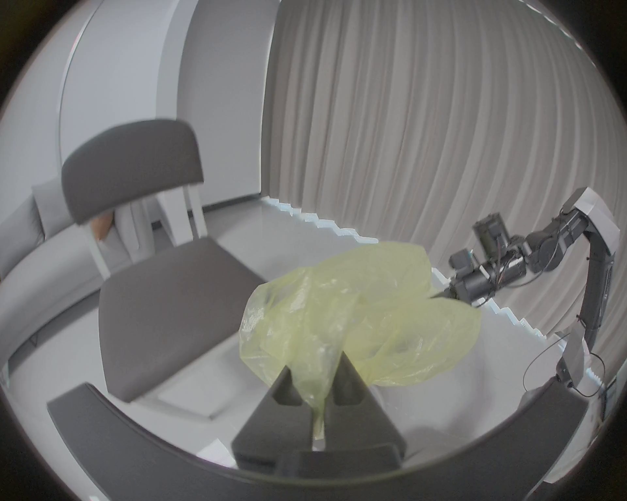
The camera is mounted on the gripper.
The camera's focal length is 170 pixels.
How far into the scene is the spot at pixel (390, 226), counting from the camera in metres? 1.29
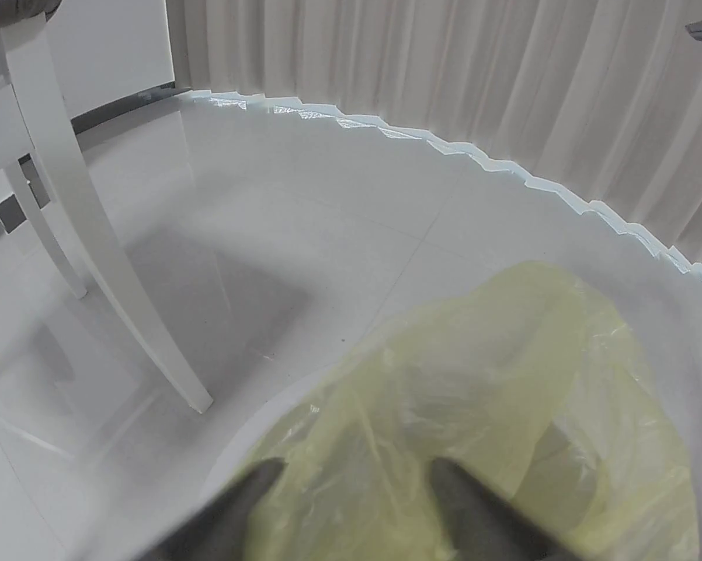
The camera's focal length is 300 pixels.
How far into the scene is the spot at pixel (104, 354), counting from the camera in metres? 0.39
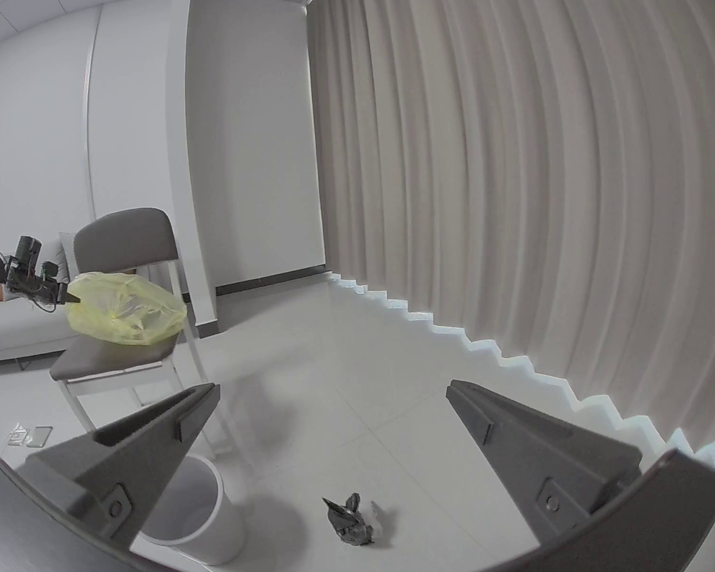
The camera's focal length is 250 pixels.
How far into the scene is the spot at pixel (386, 479), counting from the camera in metres? 0.62
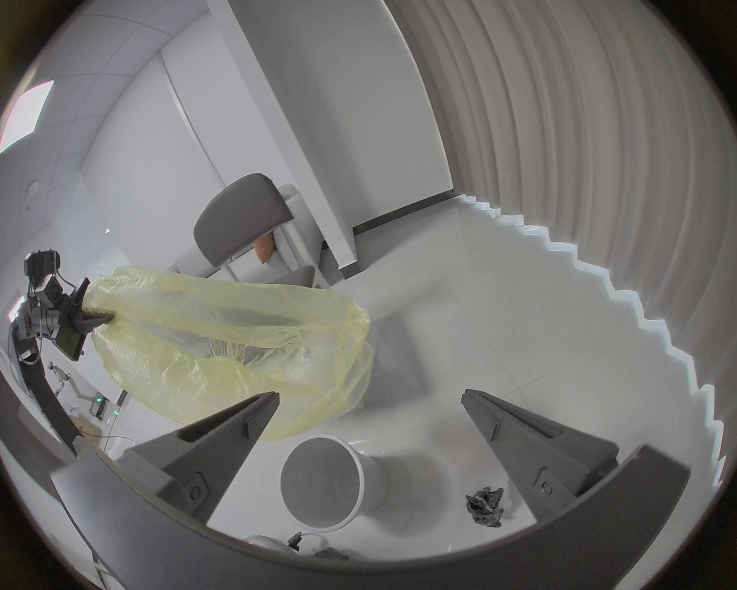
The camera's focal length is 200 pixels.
How far into the scene is the spot at pixel (242, 188), counting from the camera in metres? 0.52
